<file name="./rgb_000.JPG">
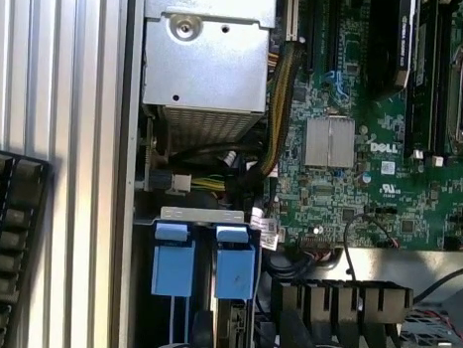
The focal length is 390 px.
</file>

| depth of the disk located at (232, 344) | 21 centimetres |
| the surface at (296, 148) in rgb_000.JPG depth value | 36 centimetres |
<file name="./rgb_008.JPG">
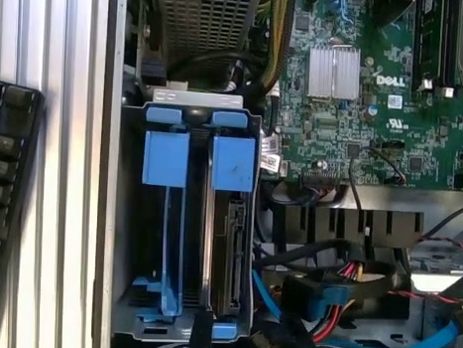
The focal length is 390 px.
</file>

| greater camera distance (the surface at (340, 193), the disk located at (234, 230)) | the surface at (340, 193) |
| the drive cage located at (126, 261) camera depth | 22 centimetres |
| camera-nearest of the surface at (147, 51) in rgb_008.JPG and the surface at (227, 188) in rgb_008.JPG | the surface at (227, 188) in rgb_008.JPG |
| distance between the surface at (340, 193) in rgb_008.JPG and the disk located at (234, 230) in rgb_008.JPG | 18 centimetres |
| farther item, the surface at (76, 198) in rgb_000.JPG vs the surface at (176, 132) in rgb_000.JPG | the surface at (76, 198) in rgb_000.JPG |
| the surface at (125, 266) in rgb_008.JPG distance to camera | 22 centimetres |
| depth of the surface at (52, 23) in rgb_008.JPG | 35 centimetres |
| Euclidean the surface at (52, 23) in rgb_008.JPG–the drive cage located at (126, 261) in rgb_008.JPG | 24 centimetres |
